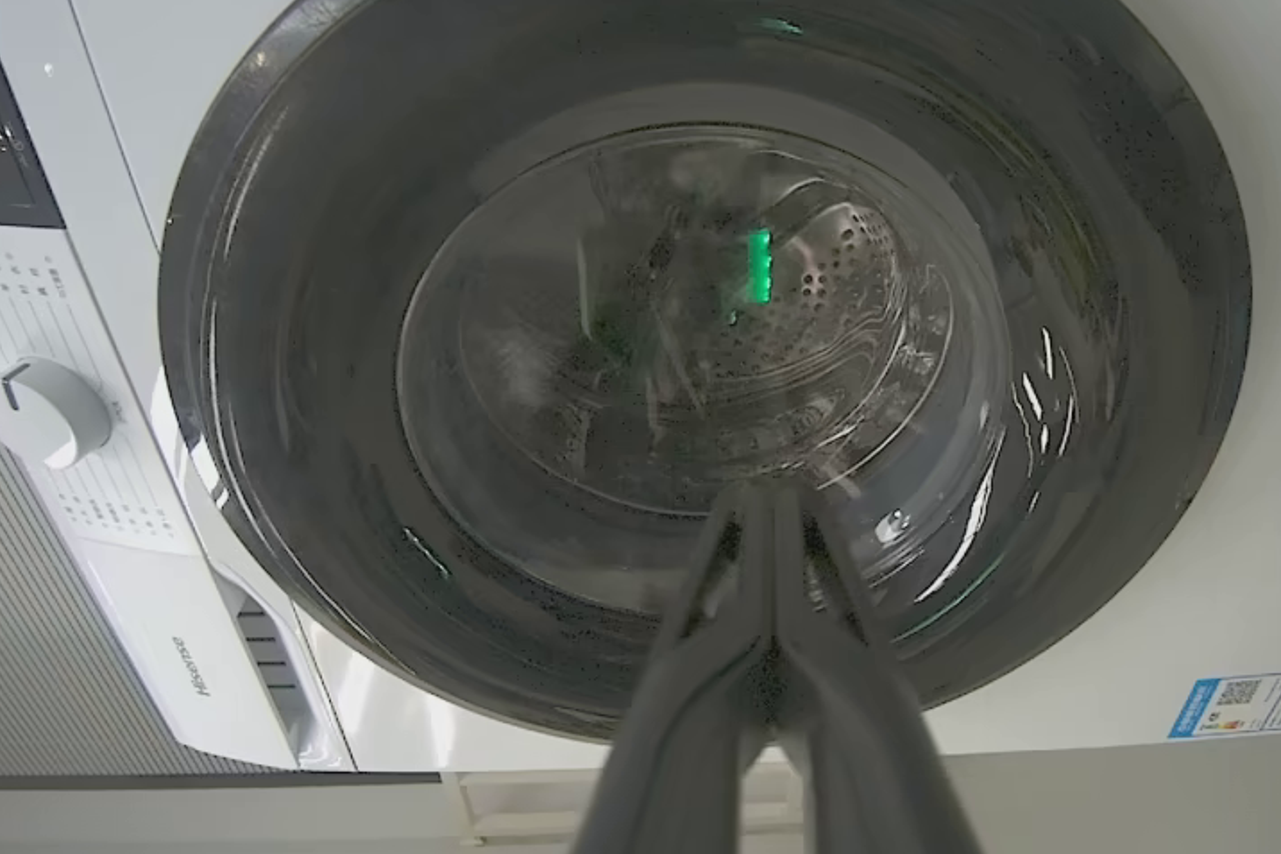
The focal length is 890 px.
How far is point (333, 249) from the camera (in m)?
0.354
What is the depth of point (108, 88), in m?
0.336
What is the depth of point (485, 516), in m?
0.468
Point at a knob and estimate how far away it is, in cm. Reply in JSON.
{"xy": [43, 407], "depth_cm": 40.8}
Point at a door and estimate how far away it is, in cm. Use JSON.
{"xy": [355, 258], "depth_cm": 36.3}
